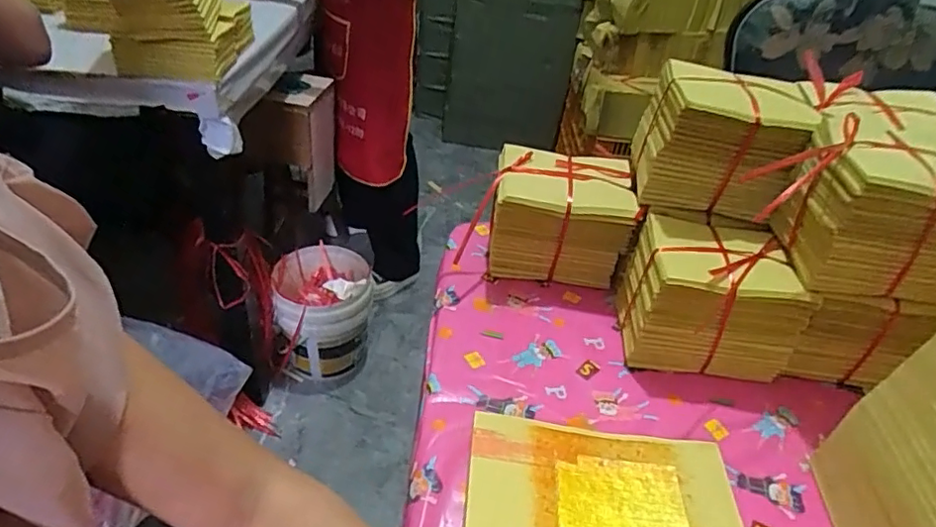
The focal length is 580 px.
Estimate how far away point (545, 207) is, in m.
0.695
